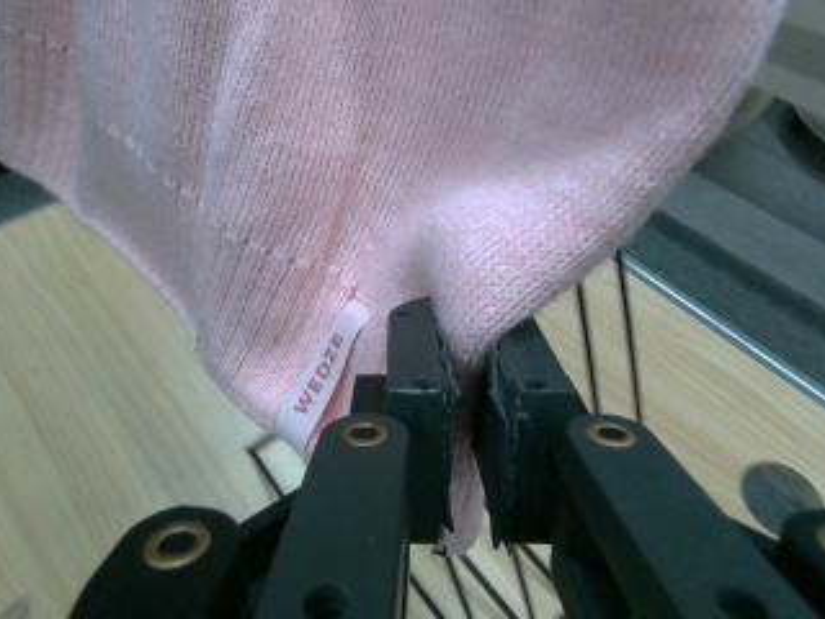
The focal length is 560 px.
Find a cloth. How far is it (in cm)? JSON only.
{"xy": [377, 153], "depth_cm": 13.0}
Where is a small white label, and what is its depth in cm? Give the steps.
Position in the image: (305, 406)
Opposite edges: (287, 441), (356, 303)
Span in pixels = √((356 − 287)² + (441 − 303)²) = 154 px
Real span ≈ 4.1 cm
Depth = focal length × real span / span in pixels = 560 × 4.1 / 154 = 14.9 cm
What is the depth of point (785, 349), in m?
1.124
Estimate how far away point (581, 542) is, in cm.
6.9
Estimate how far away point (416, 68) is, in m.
0.116
